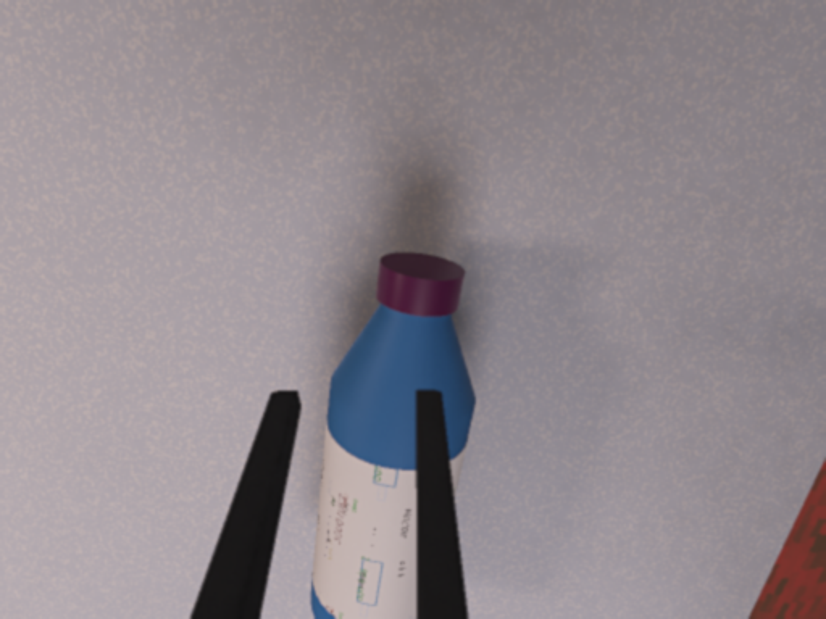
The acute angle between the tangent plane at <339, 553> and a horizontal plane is 34 deg.
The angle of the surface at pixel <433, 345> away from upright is 53 deg.
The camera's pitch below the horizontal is 68 deg.
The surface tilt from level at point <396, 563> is 14 deg.
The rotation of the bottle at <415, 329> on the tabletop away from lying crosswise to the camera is 82 deg.
